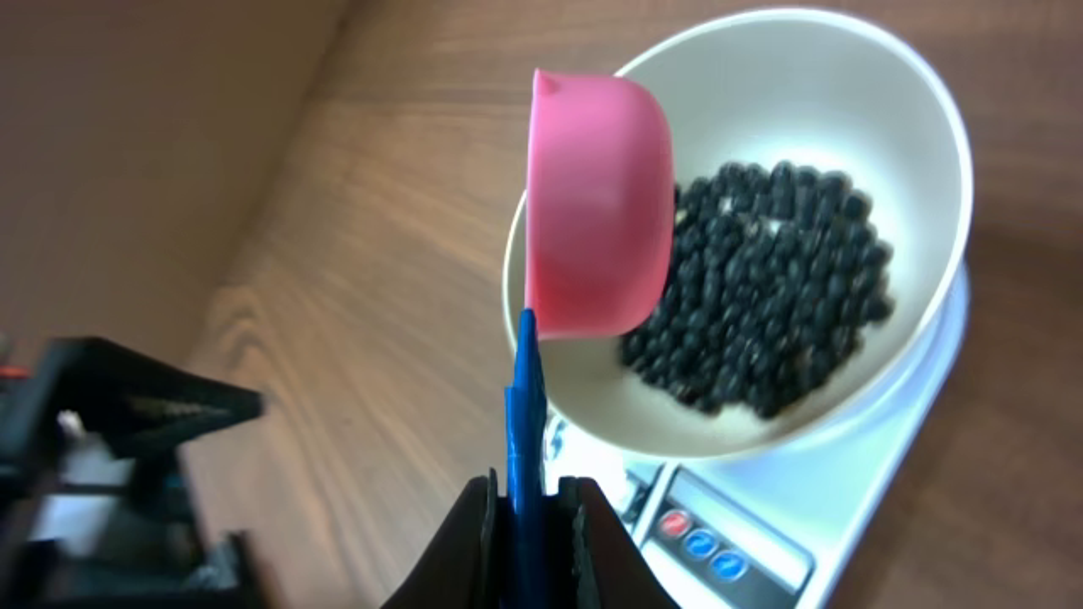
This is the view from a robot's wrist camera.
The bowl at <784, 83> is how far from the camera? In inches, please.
roughly 8.3 inches
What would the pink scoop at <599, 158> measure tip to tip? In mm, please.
roughly 64 millimetres
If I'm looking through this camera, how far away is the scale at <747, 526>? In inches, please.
roughly 8.9 inches
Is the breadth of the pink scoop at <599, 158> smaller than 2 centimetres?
no
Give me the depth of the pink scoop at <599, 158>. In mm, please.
roughly 124 millimetres
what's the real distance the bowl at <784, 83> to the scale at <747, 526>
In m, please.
roughly 0.179 metres
